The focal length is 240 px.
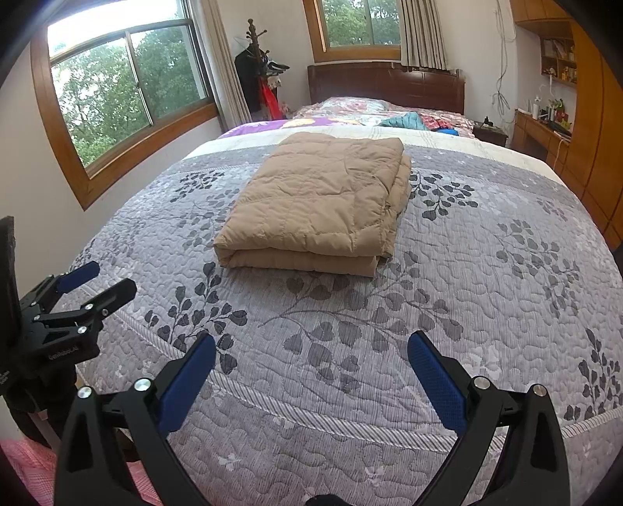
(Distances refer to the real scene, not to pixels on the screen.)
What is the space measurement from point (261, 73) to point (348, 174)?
94.10 inches

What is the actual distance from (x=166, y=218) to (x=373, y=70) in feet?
8.959

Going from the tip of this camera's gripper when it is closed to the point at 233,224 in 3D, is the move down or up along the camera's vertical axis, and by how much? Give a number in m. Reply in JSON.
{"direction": "up", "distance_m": 0.085}

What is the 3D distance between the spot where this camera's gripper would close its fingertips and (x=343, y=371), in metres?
0.114

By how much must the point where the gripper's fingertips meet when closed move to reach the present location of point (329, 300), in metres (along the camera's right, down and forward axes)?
(0.020, 0.005, 0.144)

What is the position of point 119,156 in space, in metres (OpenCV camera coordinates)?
(-1.250, -0.703, 1.052)

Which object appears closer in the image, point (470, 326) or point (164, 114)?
point (470, 326)

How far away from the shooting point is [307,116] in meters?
2.091

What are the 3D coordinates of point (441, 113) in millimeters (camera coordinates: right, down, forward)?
(1375, -1599, 1868)

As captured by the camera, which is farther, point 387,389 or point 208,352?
point 387,389

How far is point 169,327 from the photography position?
0.278 meters

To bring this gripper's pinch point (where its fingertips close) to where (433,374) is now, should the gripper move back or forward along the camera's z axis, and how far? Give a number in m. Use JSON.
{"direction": "back", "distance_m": 0.044}

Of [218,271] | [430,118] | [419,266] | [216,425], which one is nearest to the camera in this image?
[216,425]

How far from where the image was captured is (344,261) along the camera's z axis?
0.874 ft

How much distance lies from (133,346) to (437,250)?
0.456 m

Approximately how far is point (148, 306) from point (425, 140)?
771mm

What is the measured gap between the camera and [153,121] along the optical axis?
1282 mm

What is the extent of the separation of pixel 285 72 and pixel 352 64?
33.62 inches

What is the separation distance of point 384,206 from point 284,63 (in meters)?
3.114

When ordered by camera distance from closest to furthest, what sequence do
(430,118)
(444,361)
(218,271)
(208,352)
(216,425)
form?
(444,361), (208,352), (216,425), (218,271), (430,118)

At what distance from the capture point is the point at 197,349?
0.318 ft

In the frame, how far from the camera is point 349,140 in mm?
389

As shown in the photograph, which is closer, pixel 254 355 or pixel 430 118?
pixel 254 355

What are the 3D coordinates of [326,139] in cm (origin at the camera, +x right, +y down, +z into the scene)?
(2.9, -23.9, 41.0)

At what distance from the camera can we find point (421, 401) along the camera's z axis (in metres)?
0.181

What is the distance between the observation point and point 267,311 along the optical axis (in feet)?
0.905

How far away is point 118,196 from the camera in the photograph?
111.6cm
